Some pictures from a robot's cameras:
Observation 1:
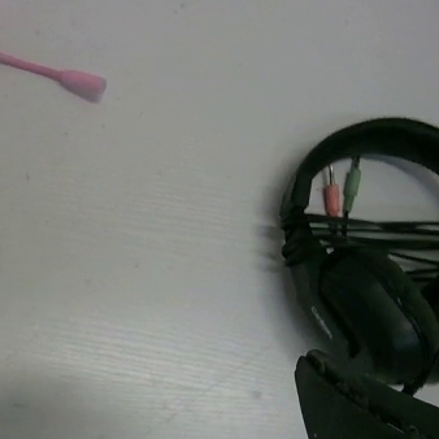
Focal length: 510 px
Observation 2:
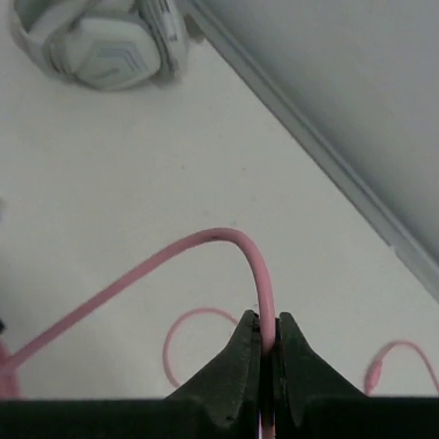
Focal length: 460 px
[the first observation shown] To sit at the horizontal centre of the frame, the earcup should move left.
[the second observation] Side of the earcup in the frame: left.
